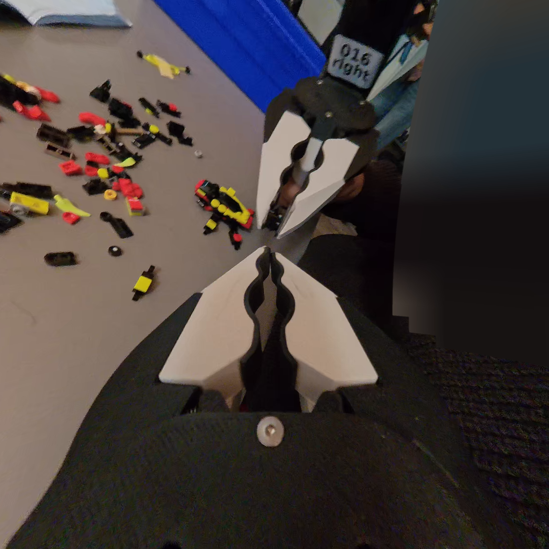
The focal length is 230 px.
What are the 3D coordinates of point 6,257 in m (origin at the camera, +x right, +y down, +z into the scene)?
(-0.155, -0.010, 0.134)

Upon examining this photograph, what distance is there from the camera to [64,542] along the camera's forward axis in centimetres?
3.7

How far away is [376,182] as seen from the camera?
0.303 m

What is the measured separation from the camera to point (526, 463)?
9.2 centimetres

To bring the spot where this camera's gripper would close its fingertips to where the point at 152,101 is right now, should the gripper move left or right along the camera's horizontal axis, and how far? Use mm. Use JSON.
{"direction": "left", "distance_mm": 139}

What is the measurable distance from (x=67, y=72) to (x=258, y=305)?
0.290 m

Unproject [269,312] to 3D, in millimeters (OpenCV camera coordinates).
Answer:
(-5, 39, 236)

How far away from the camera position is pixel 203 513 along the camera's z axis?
0.040 m

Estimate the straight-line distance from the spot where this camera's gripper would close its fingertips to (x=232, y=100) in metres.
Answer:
0.359

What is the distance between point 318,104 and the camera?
0.610 ft

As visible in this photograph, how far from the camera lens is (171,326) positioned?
8.1 cm

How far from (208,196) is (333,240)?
0.187 m

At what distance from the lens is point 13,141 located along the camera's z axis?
16.1 centimetres

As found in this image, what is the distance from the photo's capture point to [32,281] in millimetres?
136

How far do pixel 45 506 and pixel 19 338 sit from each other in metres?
0.124

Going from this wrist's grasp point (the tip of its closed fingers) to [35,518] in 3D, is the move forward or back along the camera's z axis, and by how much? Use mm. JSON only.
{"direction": "back", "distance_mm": 111}

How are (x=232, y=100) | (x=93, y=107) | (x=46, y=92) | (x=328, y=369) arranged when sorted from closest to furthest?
1. (x=328, y=369)
2. (x=46, y=92)
3. (x=93, y=107)
4. (x=232, y=100)

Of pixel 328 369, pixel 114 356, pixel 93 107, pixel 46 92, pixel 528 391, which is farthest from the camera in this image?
pixel 93 107

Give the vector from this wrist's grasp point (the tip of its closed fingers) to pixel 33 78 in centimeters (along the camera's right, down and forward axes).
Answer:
(-19.8, -14.6, 3.6)

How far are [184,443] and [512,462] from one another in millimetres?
132

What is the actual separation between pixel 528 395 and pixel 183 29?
591 millimetres

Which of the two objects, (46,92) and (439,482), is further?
(46,92)

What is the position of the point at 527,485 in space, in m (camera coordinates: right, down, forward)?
(0.097, 0.080, 0.088)

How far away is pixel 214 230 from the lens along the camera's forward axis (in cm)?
23.8

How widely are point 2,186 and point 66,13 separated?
22.7cm

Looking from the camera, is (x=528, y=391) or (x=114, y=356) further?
(x=114, y=356)

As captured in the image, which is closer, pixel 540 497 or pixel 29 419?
pixel 540 497
